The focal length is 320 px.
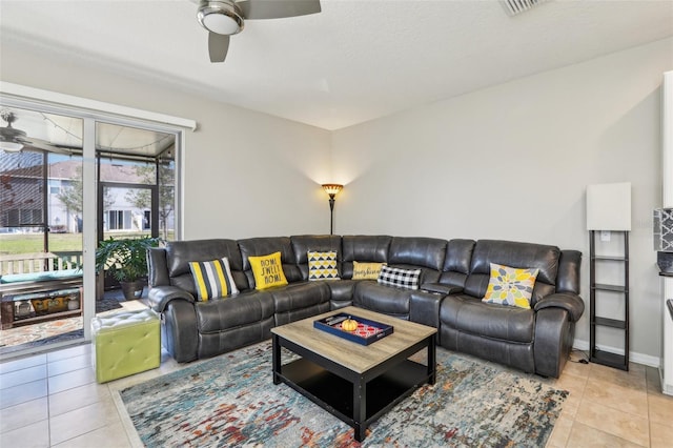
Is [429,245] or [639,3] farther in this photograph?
[429,245]

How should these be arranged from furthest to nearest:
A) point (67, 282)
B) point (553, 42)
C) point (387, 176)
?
point (387, 176)
point (67, 282)
point (553, 42)

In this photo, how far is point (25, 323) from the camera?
3201 millimetres

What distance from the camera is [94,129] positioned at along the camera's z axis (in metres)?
3.36

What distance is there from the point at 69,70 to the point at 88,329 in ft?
8.63

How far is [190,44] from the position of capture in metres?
2.79

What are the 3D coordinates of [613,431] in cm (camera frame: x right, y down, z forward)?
(167, 125, 193)

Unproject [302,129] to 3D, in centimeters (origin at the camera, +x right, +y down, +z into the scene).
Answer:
(-55, -153, 519)

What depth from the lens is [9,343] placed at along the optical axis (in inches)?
120

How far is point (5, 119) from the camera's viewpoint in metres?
2.98

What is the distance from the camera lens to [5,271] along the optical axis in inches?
118

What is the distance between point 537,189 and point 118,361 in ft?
13.9

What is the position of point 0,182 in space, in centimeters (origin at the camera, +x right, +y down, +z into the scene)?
(-309, -38, 295)

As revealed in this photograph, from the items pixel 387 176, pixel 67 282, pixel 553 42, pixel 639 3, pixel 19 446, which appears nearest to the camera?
pixel 19 446

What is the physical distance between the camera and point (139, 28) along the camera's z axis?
256cm

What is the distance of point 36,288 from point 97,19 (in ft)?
8.61

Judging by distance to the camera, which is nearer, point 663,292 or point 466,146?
point 663,292

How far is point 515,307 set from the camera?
114 inches

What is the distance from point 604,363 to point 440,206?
2252mm

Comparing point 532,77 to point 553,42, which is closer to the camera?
point 553,42

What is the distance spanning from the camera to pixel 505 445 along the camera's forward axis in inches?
71.0

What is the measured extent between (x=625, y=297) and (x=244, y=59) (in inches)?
158

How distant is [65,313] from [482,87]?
17.2 ft
